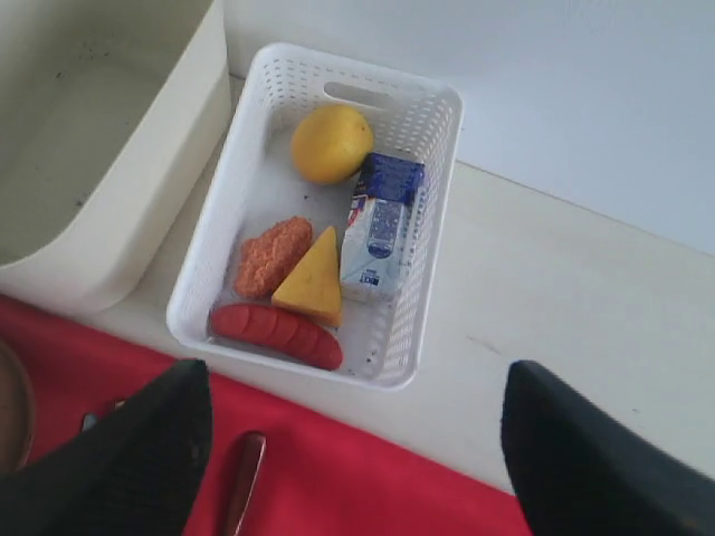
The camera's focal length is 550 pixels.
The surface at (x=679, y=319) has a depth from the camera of 431 mm.
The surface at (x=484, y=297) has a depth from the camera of 425 mm.
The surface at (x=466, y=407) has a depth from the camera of 396 mm.
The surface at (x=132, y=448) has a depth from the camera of 82 mm.
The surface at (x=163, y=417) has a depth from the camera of 93 mm.
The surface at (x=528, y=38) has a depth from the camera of 320 mm.
